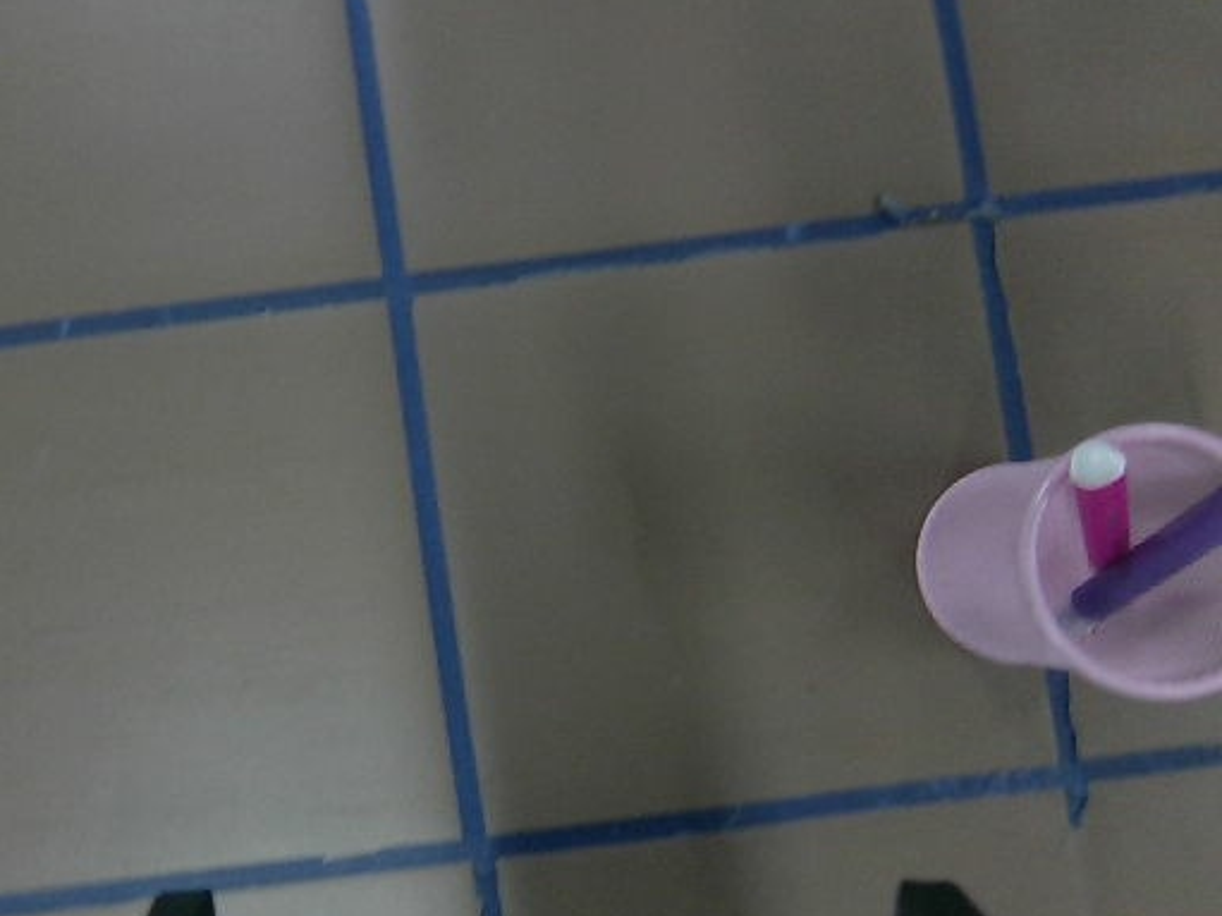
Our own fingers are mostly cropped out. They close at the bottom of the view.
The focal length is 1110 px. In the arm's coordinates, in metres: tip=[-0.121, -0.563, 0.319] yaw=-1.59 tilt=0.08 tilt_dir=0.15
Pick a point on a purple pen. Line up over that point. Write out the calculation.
Purple pen: at (1103, 589)
Where the gripper would land: (502, 620)
Error right in the image ≈ 0.215 m
Error up in the image ≈ 0.020 m
Image right, in the arm's axes = (cos(yaw), sin(yaw)) = (cos(-1.59), sin(-1.59)) = (-0.019, -1.000)
Image up, in the arm's axes = (-sin(yaw), cos(yaw)) = (1.000, -0.019)
Move = error right × image right + error up × image up = 0.215 × (-0.019, -1.000) + 0.020 × (1.000, -0.019) = (0.016, -0.215) m
New position = tip + move = (-0.121, -0.563) + (0.016, -0.215) = (-0.105, -0.778) m
Length of the move = √(0.016² + (-0.215)²) = 0.216 m
Lined up already (within 0.02 m)? 0.216 ≥ 0.02, so no
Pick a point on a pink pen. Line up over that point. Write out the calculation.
Pink pen: at (1096, 469)
Where the gripper would land: (502, 620)
Error right in the image ≈ 0.195 m
Error up in the image ≈ 0.063 m
Image right, in the arm's axes = (cos(yaw), sin(yaw)) = (cos(-1.59), sin(-1.59)) = (-0.019, -1.000)
Image up, in the arm's axes = (-sin(yaw), cos(yaw)) = (1.000, -0.019)
Move = error right × image right + error up × image up = 0.195 × (-0.019, -1.000) + 0.063 × (1.000, -0.019) = (0.059, -0.196) m
New position = tip + move = (-0.121, -0.563) + (0.059, -0.196) = (-0.062, -0.759) m
Length of the move = √(0.059² + (-0.196)²) = 0.205 m
Lined up already (within 0.02 m)? 0.205 ≥ 0.02, so no
